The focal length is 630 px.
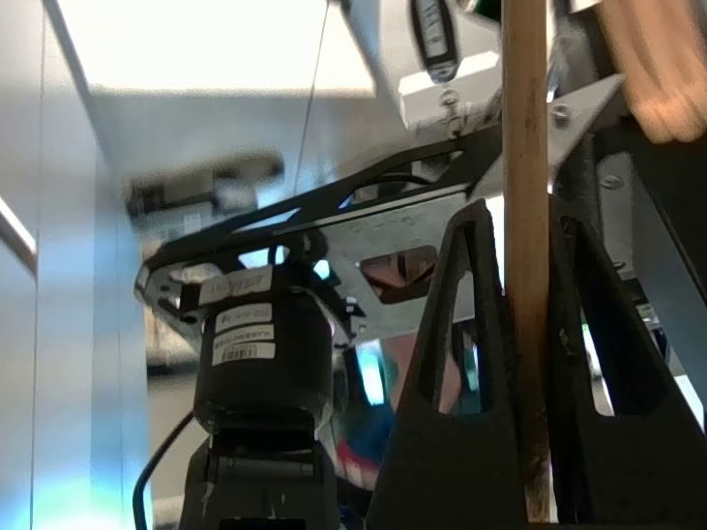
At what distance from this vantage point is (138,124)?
3.941 feet

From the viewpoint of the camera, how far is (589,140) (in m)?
0.34

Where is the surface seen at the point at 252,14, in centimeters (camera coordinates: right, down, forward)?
(-14.9, -37.7, 97.0)

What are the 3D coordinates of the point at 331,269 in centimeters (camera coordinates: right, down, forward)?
(-1.4, 0.3, 41.0)

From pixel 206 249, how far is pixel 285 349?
0.08m

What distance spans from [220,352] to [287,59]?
2.628 feet

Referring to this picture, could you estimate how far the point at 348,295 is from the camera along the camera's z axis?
17.05 inches

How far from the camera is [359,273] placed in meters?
0.41

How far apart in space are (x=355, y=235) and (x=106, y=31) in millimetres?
756

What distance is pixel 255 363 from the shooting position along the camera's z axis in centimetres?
38.2

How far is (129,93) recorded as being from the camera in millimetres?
1113

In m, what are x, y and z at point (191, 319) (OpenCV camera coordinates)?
(-0.103, 0.035, 0.428)

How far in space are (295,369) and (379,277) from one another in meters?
0.08

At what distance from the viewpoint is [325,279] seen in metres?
0.42

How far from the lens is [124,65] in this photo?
104.3 centimetres

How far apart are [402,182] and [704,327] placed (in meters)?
0.18

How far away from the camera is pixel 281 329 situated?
0.39 m

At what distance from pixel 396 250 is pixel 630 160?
152mm
